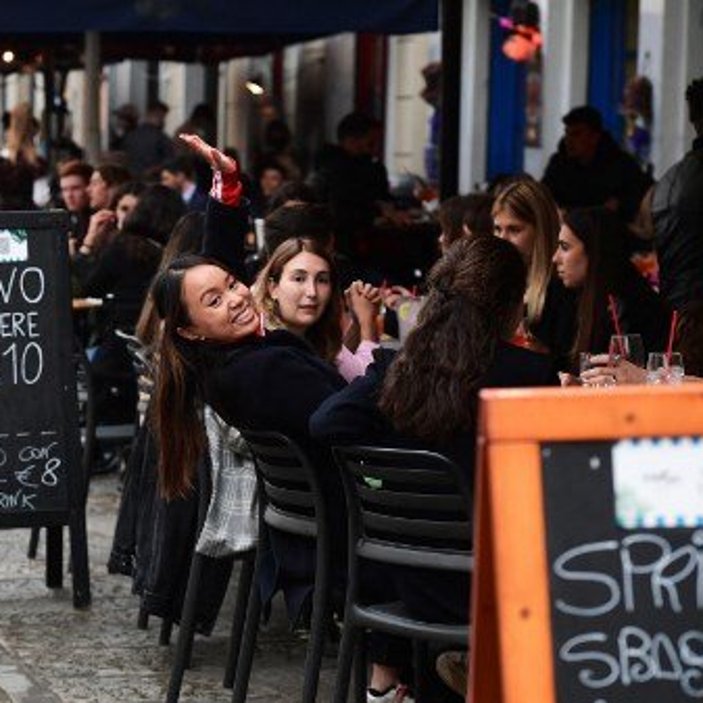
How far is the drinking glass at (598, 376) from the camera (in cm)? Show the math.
Edges: (578, 377), (615, 377)
Physical span: about 9.4 cm
Span in the image = 615 - 578 = 37 px
Focal length: about 2430 px
Depth = focal length * physical span / span in the image = 2430 * 9.4 / 37 = 617.4 cm
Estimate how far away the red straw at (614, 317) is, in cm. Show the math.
Edges: (610, 294), (618, 335)
Physical span: about 12.7 cm
Span in the image = sqrt((618 - 610)^2 + (335 - 294)^2) = 42 px
Depth = focal length * physical span / span in the image = 2430 * 12.7 / 42 = 734.8 cm
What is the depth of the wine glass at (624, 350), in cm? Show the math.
Edges: (607, 352), (646, 352)
Physical span: about 10.3 cm
Span in the image = 646 - 607 = 39 px
Depth = focal length * physical span / span in the image = 2430 * 10.3 / 39 = 641.8 cm
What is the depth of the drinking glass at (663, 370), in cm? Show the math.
Edges: (646, 368), (684, 368)
Physical span: about 9.6 cm
Span in the image = 684 - 646 = 38 px
Depth = focal length * physical span / span in the image = 2430 * 9.6 / 38 = 613.9 cm
